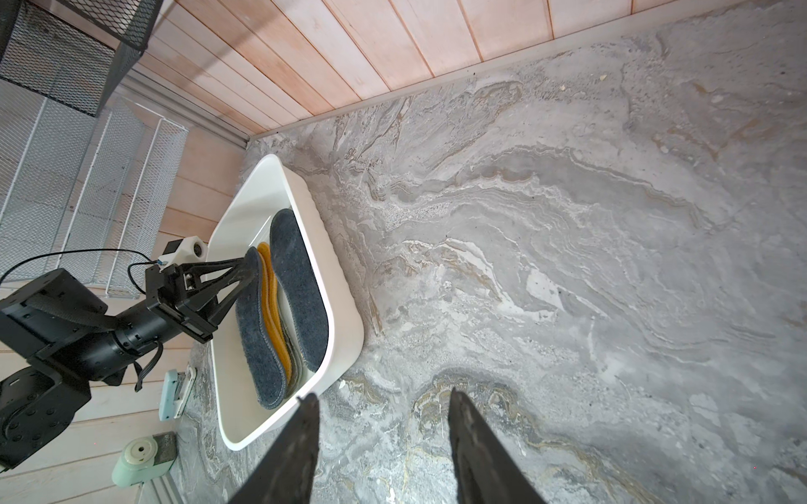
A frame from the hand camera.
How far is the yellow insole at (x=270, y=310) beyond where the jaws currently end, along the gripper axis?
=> 28.9 cm.
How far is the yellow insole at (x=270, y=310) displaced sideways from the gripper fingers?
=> Left: 18.5 cm.
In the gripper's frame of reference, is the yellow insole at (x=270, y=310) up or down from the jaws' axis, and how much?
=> Down: 18.9 cm.
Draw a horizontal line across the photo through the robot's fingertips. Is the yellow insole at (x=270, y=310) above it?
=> Yes.
